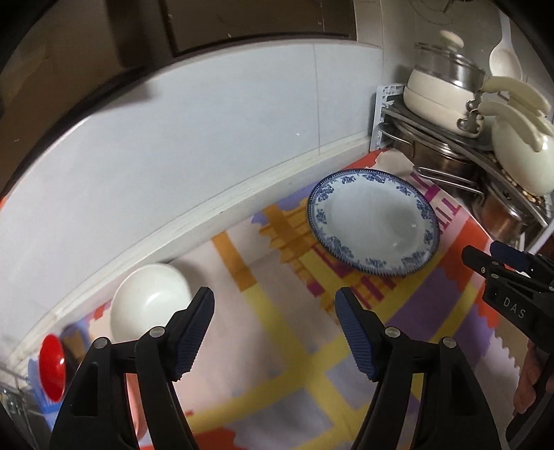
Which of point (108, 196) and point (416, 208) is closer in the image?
point (108, 196)

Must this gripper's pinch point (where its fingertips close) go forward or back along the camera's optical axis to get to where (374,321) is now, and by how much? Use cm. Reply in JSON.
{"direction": "back", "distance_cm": 5.3}

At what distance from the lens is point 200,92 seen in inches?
6.92

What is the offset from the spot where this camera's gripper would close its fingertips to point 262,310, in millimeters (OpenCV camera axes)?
(-13, 51, 102)

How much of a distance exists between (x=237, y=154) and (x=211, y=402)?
295 millimetres

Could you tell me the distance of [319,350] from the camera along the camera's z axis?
7.72 inches

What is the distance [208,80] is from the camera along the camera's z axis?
171 millimetres

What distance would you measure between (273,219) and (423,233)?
225 millimetres

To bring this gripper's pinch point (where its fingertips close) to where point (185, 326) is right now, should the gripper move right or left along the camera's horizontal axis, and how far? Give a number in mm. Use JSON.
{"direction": "left", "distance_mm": 36}

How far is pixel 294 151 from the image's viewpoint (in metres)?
0.305

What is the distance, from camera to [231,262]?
27.3 cm

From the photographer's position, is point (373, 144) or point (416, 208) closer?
point (416, 208)

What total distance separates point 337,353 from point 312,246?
140 millimetres

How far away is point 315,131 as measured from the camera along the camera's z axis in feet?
0.982

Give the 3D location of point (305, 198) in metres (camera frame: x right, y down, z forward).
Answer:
(0.048, -0.057, 0.322)

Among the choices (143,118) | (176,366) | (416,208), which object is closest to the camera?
(176,366)

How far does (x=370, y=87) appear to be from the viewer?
0.935 ft

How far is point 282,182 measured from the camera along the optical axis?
31.1 centimetres

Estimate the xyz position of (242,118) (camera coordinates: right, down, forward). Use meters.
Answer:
(-0.038, -0.139, 0.225)

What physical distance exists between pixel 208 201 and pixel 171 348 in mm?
234

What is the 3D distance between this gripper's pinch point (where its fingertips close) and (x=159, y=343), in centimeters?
8.0

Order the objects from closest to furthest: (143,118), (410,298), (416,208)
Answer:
1. (143,118)
2. (410,298)
3. (416,208)

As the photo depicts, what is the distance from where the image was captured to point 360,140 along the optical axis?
0.359m

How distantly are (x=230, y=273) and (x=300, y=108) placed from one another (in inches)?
9.55

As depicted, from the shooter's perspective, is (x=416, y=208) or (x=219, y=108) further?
(x=416, y=208)

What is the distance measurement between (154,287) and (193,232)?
9.2 centimetres

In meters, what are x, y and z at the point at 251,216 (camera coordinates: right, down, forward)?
(-0.034, -0.028, 0.308)
